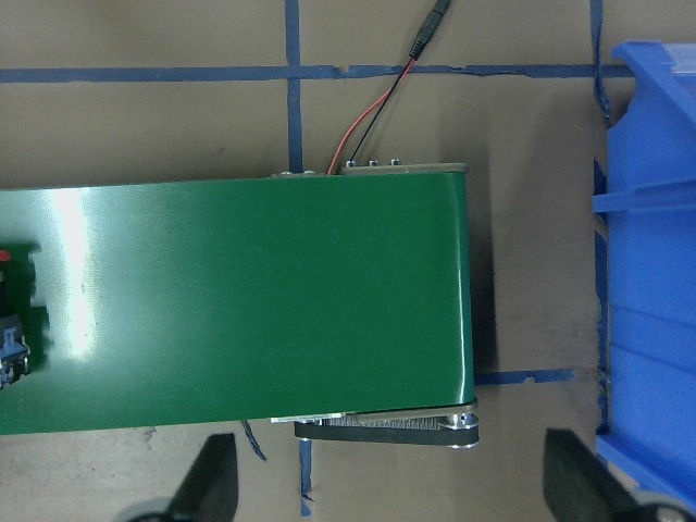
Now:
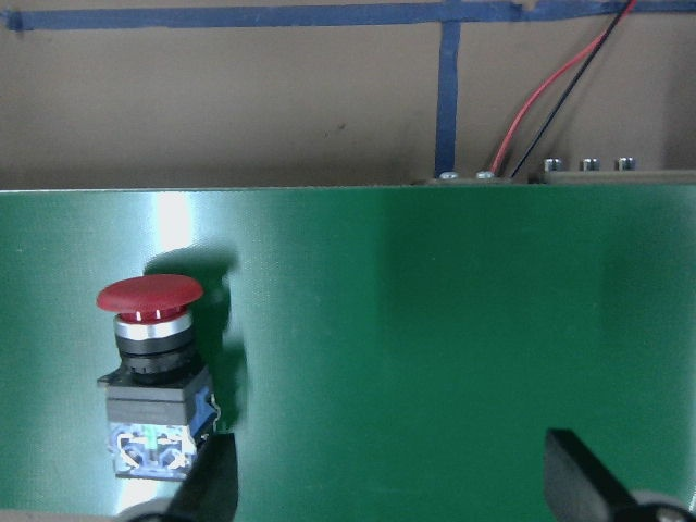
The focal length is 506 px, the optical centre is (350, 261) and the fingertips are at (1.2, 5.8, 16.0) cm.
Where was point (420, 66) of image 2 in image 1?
[274, 108]
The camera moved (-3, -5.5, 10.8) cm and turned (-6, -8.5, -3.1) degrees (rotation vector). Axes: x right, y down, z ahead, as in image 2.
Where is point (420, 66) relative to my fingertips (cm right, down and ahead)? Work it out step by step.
Match in image 1: (274, 108)
Lens distortion: small
Without the rotation = (274, 108) rotated by (6, 8.5, 3.1) degrees = (358, 48)
Parallax in x = 358 - 420 = -62 px
Pixels from centre = 358 - 350 = 8 px
Depth = (focal length * move right - pixels from centre * move ahead) / parallax = (506 * (-3) - 8 * 10.8) / (-62) = (-1518 - 86.4) / (-62) = -1604.4 / (-62) = 25.9 cm
Right of the camera = (x - centre x) * depth / focal length = (420 - 350) * 25.9 / 506 = 3.6 cm
Down from the camera = (y - centre y) * depth / focal length = (66 - 261) * 25.9 / 506 = -10.0 cm
From the fingertips = (right, down, depth) - fingertips = (3.6, -10.0, 25.9) - (1.2, 5.8, 16.0) = (2.4, -15.8, 9.9) cm
Is that point where the fingertips would close? no
